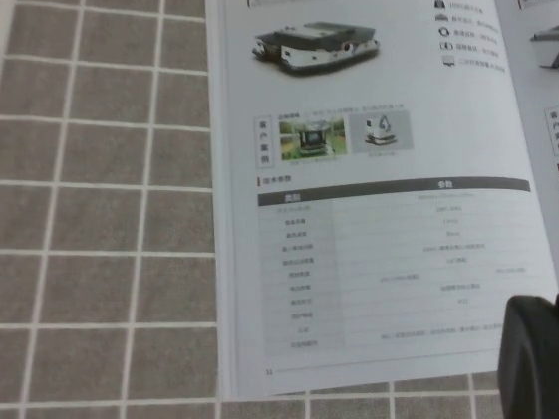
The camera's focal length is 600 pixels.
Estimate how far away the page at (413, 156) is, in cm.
40.2
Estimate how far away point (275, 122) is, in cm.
38.3
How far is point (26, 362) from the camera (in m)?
0.320
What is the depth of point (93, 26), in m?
0.388
